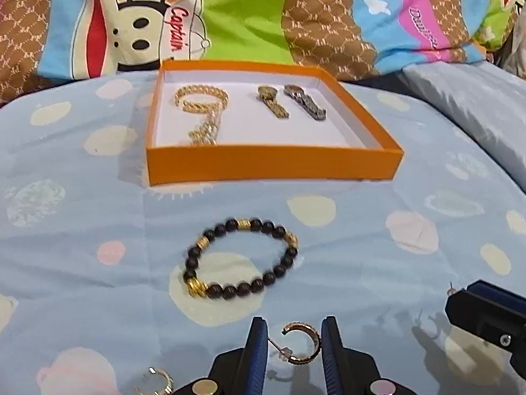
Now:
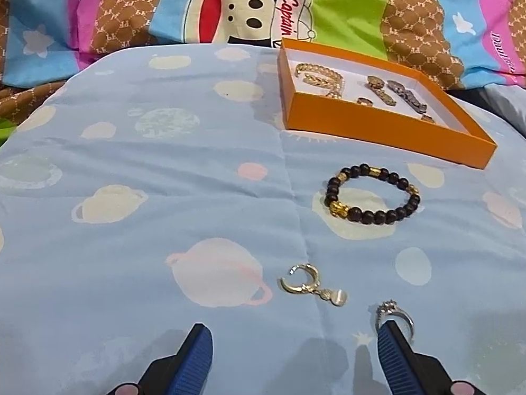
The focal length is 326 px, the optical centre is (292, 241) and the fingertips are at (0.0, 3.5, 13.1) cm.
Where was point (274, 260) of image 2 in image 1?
[128, 366]
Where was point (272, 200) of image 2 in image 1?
[128, 289]
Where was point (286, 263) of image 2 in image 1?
[139, 368]
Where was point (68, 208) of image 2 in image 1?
out of view
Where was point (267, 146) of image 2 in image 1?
[127, 215]
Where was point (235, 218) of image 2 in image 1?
[91, 319]
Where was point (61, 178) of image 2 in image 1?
out of view
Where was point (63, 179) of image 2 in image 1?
out of view
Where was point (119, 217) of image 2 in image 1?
out of view
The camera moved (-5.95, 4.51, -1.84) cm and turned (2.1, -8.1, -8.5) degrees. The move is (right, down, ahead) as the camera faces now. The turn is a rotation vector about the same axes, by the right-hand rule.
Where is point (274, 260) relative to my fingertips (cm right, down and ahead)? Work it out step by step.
Match in image 1: (128, 366)
Lens distortion: too large to triangulate
Estimated depth ~ 16.3 cm
Right of the camera = (x - centre x) * depth / focal length = (274 - 292) * 16.3 / 326 = -0.9 cm
Down from the camera = (y - centre y) * depth / focal length = (260 - 241) * 16.3 / 326 = 0.9 cm
Offset = (right, down, depth) - fingertips = (-0.9, 0.9, 16.3) - (0.0, 3.5, 13.1) = (-0.9, -2.6, 3.2) cm
Would the fingertips close on that exact spot? no
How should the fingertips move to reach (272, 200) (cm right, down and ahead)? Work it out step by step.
Match in image 1: (128, 289)
Lens distortion: too large to triangulate
Estimated depth ~ 19.2 cm
Right of the camera = (x - centre x) * depth / focal length = (272 - 292) * 19.2 / 326 = -1.2 cm
Down from the camera = (y - centre y) * depth / focal length = (200 - 241) * 19.2 / 326 = -2.4 cm
Offset = (right, down, depth) - fingertips = (-1.2, -2.4, 19.2) - (0.0, 3.5, 13.1) = (-1.2, -5.9, 6.1) cm
Would the fingertips close on that exact spot? no
